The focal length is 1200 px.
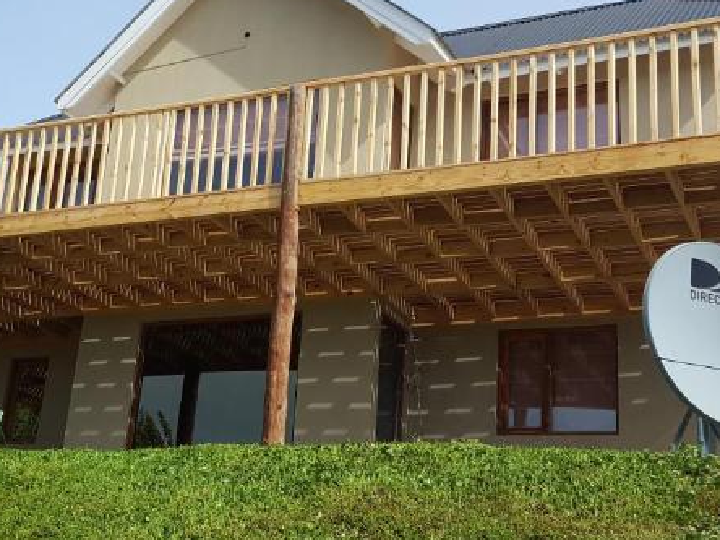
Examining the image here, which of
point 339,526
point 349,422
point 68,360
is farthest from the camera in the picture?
point 68,360

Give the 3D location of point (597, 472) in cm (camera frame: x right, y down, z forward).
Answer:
(187, 160, 997)

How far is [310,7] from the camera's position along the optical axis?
58.5 feet

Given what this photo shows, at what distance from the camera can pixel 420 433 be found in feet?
52.8

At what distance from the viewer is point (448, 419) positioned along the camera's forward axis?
16147 mm

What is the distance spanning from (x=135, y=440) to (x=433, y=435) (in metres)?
4.27

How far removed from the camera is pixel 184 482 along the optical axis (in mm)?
10600

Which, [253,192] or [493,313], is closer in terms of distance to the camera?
[253,192]

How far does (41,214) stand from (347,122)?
14.5 ft

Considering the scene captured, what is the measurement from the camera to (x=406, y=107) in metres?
13.3

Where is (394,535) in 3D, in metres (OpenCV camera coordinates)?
(0.24, 1.89, 8.83)

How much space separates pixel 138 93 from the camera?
61.2ft

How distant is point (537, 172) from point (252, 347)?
6414 millimetres

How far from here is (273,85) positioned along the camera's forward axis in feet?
58.3

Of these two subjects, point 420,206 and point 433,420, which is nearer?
point 420,206

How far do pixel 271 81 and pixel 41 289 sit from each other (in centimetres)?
456

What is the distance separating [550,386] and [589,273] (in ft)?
6.12

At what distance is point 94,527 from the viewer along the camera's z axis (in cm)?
958

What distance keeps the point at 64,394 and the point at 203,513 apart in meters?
9.58

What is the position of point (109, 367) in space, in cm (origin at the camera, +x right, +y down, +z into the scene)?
(-364, 142, 1738)

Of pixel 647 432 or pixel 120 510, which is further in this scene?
pixel 647 432

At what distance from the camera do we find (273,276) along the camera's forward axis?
51.7 ft

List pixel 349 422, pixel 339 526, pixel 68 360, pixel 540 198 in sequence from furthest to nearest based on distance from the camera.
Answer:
pixel 68 360
pixel 349 422
pixel 540 198
pixel 339 526
